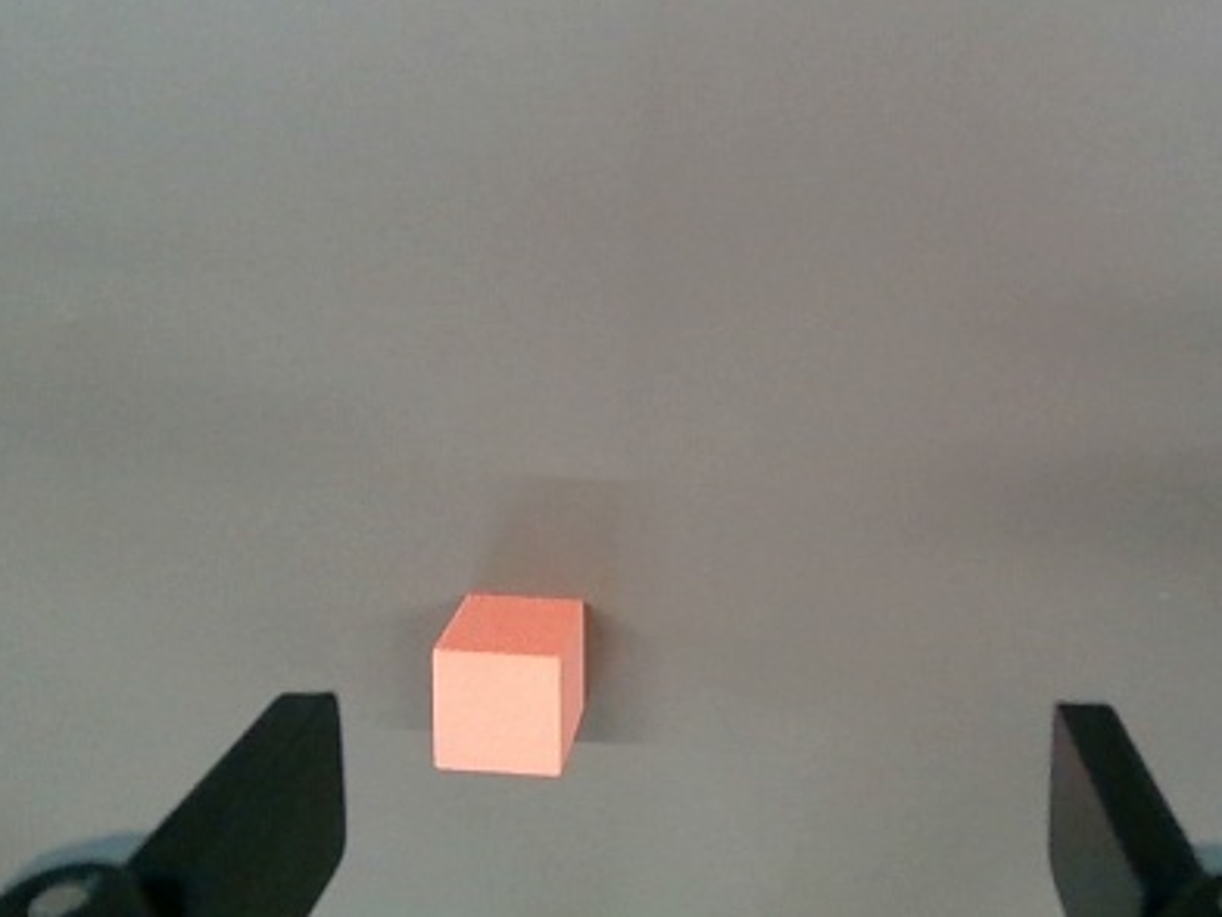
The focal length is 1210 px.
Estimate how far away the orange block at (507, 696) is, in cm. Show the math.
Actual size ≈ 8.4 cm
Edges: (504, 775), (511, 597)
Size in the image = √((511 − 504)² + (775 − 597)²) = 178 px
Depth = focal length × actual size / size in the image = 1210 × 8.4 / 178 = 57.1 cm
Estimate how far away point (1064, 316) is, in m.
0.581
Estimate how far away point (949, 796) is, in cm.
64.1
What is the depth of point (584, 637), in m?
0.621
